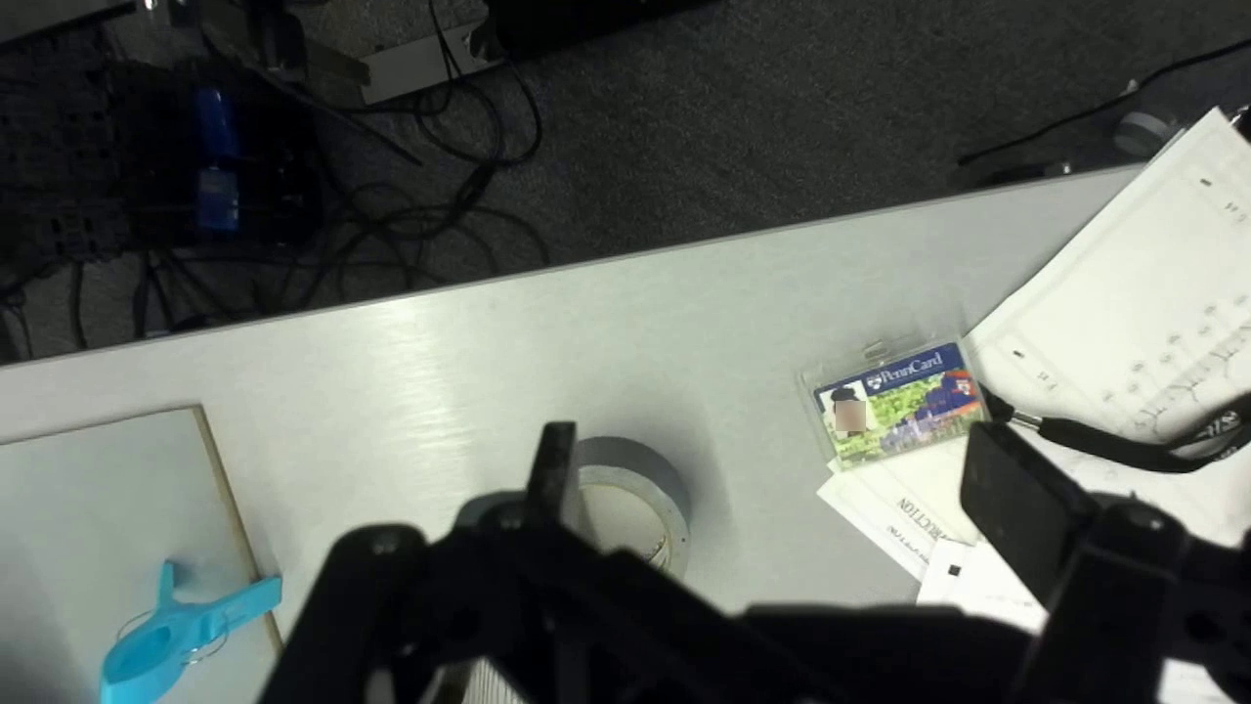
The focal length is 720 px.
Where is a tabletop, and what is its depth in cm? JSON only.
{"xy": [744, 302], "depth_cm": 42.2}
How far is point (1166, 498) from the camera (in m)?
0.42
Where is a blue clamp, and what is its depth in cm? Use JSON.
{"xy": [157, 637], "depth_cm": 41.3}
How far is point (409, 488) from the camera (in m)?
0.47
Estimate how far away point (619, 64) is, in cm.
108.6
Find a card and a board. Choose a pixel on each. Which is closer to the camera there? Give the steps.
Card: at (899, 401), depth: about 41.5 cm
Board: at (98, 508), depth: about 48.5 cm
Compare the depths: 41.5 < 48.5
Answer: card
